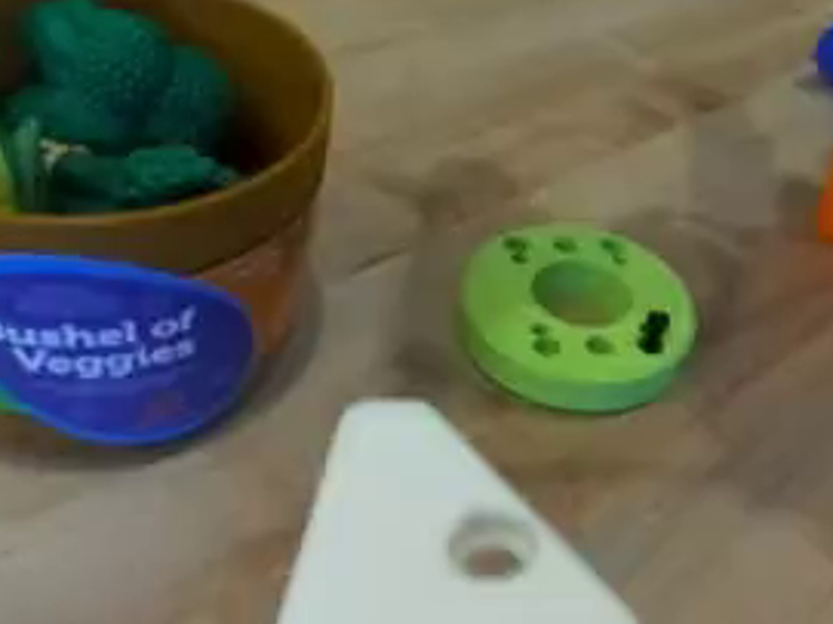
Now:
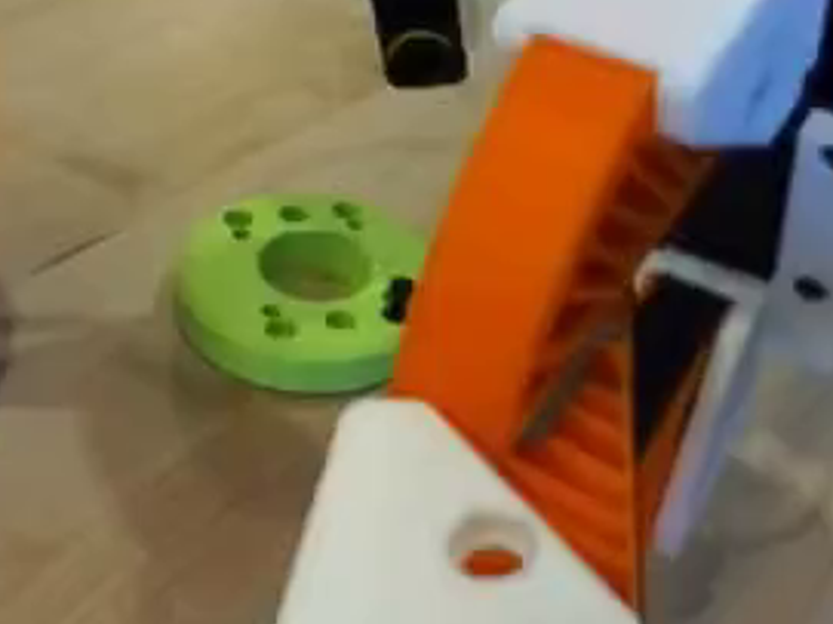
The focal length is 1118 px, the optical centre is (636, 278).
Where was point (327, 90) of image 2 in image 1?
[607, 136]
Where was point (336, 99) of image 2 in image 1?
[614, 145]
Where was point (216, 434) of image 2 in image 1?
[480, 435]
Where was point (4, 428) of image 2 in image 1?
[308, 406]
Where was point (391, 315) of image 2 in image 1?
[647, 346]
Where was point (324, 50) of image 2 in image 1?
[605, 99]
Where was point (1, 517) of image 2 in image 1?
[298, 481]
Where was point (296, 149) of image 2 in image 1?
[573, 187]
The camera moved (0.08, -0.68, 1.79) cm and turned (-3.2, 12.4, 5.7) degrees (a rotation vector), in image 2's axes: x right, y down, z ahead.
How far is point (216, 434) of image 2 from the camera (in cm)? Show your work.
Same point in image 1: (480, 435)
Lens distortion: small
With the camera's turn undone = (480, 435) rotated by (3.2, -12.4, -5.7) degrees = (238, 406)
Shift in y = 406 − 434 = -28 px
Pixels from centre = 406 − 278 = 128 px
Depth = (focal length × move down − pixels from centre × move ahead) ÷ shift = (1118 × (-0.68) − 128 × 1.79) ÷ (-28) = (-760.24 − 229.12) ÷ (-28) = -989.36 ÷ (-28) = 35.3 cm
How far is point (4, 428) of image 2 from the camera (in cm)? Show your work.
Same point in image 1: (308, 406)
Lens distortion: small
With the camera's turn undone = (308, 406) rotated by (3.2, -12.4, -5.7) degrees = (39, 399)
Shift in x = 39 − 4 = 35 px
Pixels from centre = 39 − 636 = -597 px
Depth = (focal length × move right − pixels from centre × move ahead) ÷ shift = (1118 × 0.08 − (-597) × 1.79) ÷ 35 = (89.44 − (-1068.63)) ÷ 35 = 1158.07 ÷ 35 = 33.1 cm
